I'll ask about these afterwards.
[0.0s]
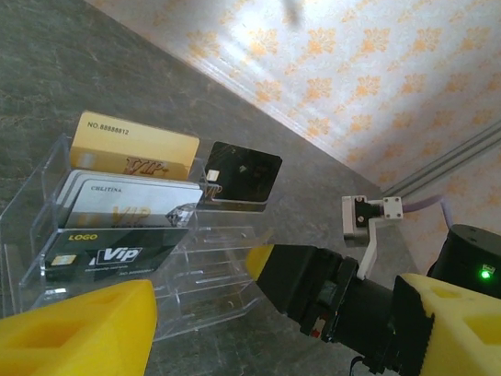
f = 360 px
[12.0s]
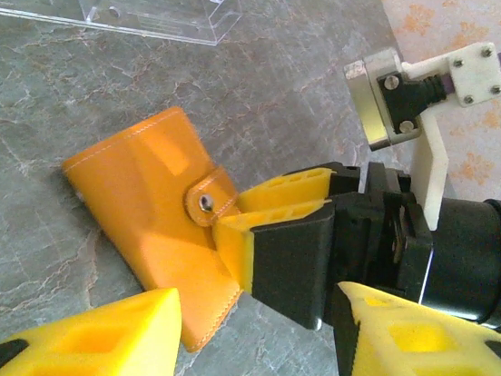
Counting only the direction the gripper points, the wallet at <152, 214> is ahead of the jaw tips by 2.7 in.
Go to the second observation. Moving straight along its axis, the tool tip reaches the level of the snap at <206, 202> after 3.6 in.
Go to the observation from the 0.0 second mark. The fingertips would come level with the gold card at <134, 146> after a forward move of 5.4 in.
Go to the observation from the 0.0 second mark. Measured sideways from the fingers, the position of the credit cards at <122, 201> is 3.7 in to the left.
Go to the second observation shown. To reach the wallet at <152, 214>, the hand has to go left.
